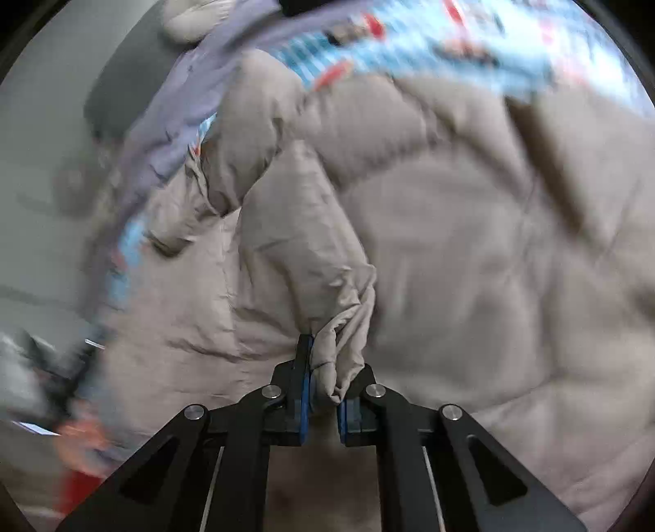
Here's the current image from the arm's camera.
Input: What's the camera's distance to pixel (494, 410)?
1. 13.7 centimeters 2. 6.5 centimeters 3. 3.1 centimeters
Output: 2. 6.5 centimeters
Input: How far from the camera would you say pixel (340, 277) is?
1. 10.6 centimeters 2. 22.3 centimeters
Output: 1. 10.6 centimeters
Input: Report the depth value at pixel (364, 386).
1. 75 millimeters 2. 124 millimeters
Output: 1. 75 millimeters
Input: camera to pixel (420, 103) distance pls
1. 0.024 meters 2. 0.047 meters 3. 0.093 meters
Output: 3. 0.093 meters
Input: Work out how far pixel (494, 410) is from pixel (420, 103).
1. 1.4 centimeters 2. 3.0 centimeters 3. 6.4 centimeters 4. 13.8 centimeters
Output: 4. 13.8 centimeters
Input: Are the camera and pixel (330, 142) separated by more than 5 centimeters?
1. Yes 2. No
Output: 1. Yes
